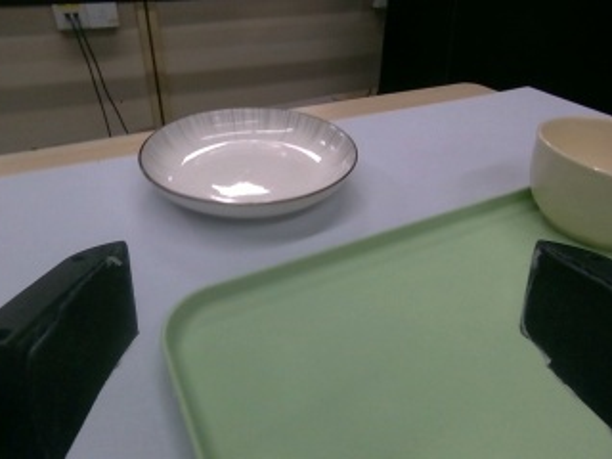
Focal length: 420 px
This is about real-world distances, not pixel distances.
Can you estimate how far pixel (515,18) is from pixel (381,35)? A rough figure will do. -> I'd say 77 centimetres.
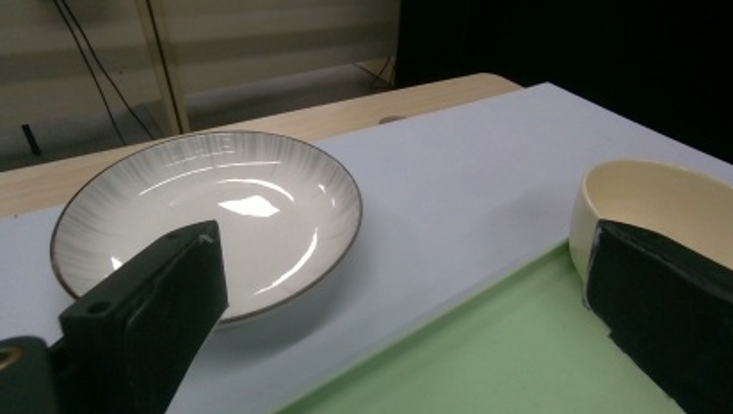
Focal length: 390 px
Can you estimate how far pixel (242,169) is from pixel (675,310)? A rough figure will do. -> I'd say 28 centimetres.
